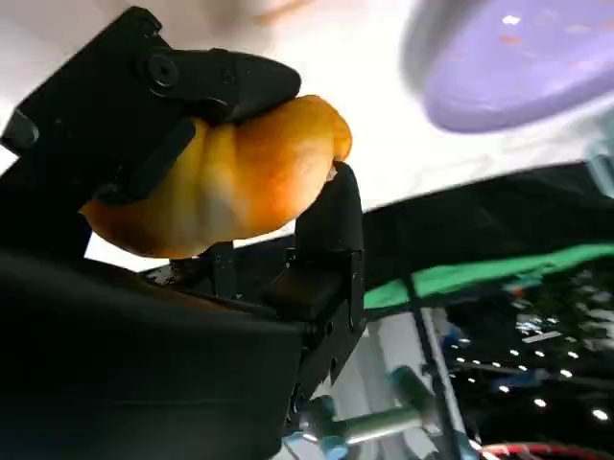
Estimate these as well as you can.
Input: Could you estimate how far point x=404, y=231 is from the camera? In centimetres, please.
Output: 75.0 centimetres
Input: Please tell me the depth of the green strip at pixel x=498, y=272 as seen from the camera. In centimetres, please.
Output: 87.4 centimetres
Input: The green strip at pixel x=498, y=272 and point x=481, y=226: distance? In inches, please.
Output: 7.2 inches
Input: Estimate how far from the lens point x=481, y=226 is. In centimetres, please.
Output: 75.9 centimetres
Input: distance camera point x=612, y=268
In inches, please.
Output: 131.2 inches
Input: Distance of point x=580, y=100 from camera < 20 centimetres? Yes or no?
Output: no
